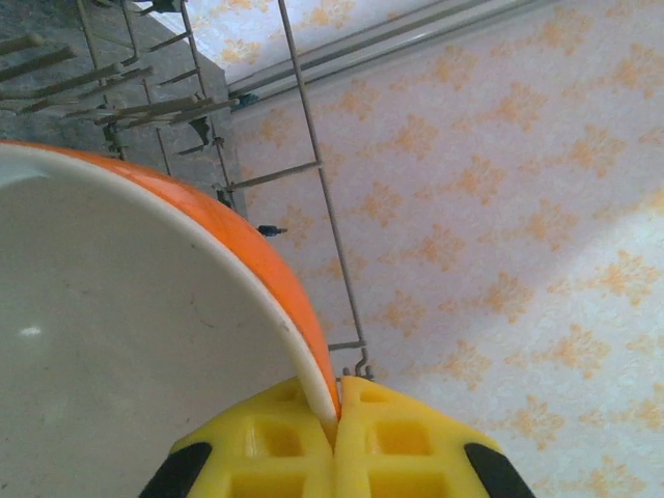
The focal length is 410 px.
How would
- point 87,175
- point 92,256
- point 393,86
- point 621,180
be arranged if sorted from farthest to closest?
1. point 393,86
2. point 621,180
3. point 92,256
4. point 87,175

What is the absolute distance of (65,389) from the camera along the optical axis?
12.0 centimetres

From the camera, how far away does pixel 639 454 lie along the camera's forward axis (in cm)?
42.3

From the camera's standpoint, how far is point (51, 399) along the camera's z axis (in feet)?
0.39

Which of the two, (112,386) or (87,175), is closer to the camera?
(87,175)

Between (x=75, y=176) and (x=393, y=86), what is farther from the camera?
(x=393, y=86)

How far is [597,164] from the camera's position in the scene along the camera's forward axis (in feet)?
1.45

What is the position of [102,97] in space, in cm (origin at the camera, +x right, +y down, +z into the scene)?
(-19.1, -12.1, 32.7)

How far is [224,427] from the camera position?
0.07m

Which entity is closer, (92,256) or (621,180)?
(92,256)

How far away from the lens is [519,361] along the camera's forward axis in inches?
18.19

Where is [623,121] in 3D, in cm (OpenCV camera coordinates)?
(31.0, -13.4, 43.4)

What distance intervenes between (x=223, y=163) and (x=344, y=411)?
42.8 cm

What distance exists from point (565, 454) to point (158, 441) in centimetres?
47.6

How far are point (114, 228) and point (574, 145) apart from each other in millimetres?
484

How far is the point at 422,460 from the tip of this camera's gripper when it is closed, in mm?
36

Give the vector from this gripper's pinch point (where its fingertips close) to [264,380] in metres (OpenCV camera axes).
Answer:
(-0.021, 0.003, 0.022)

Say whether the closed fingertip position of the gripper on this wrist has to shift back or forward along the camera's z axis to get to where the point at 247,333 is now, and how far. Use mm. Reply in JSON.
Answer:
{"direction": "forward", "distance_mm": 20}

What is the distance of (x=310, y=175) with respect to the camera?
55.4 cm

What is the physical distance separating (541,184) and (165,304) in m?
0.45

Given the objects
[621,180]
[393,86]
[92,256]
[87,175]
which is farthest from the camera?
[393,86]

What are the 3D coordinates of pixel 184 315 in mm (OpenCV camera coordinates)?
(-44, 20, 118)

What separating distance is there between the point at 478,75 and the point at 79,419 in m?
0.51

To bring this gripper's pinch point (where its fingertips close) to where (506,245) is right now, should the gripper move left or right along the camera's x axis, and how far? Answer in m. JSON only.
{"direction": "right", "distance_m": 0.198}

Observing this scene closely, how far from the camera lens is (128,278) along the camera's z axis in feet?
0.38

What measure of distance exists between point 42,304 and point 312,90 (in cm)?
50.0

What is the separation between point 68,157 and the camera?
0.217 ft
